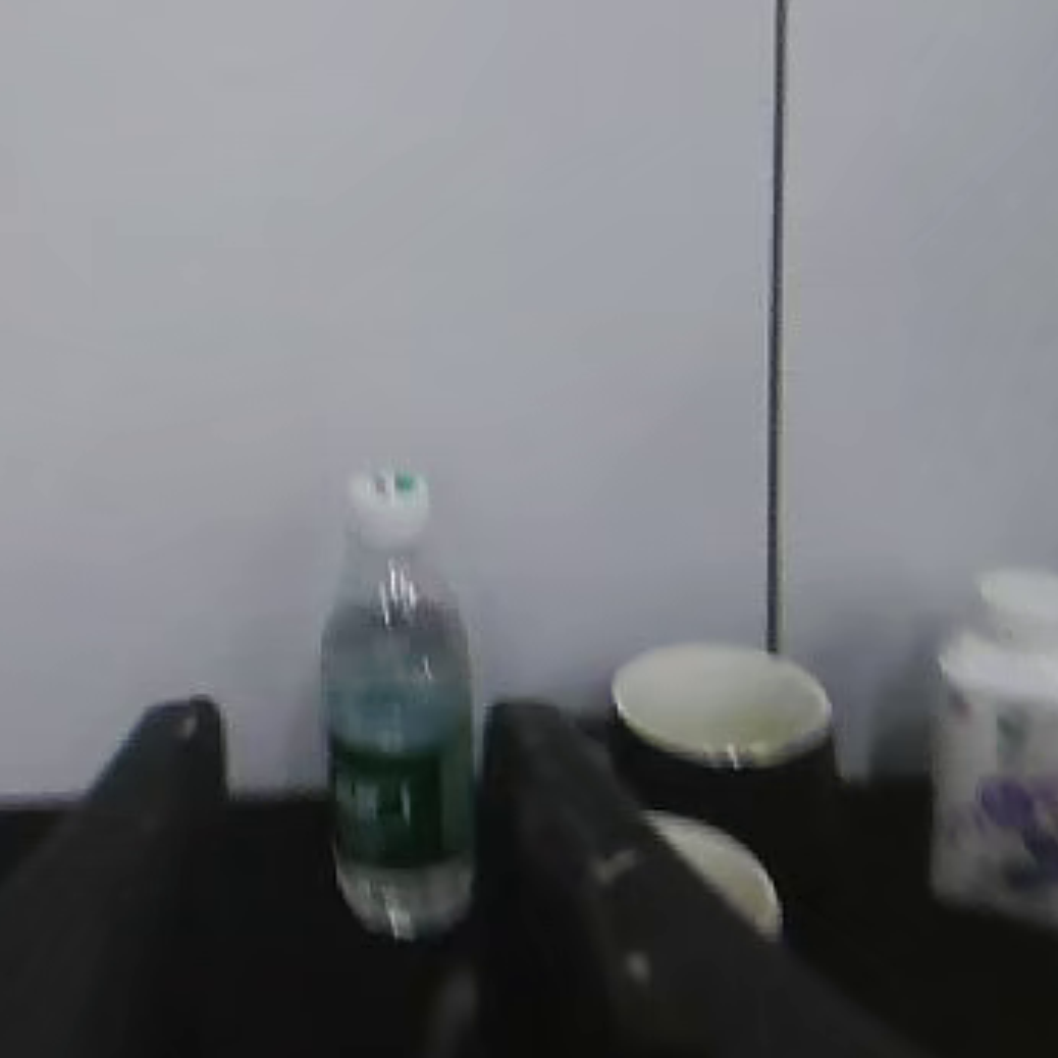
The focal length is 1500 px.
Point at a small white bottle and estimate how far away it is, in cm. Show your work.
Position in the image: (1028, 674)
Edge pixels: (1001, 914), (1038, 573)
Size in the image = √((1038 − 1001)² + (914 − 573)²) = 343 px
Real size ≈ 13.2 cm
Distance = focal length × real size ÷ size in the image = 1500 × 13.2 ÷ 343 = 57.7 cm
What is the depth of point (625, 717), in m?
0.58
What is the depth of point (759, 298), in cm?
63.9
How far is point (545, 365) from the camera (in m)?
0.65
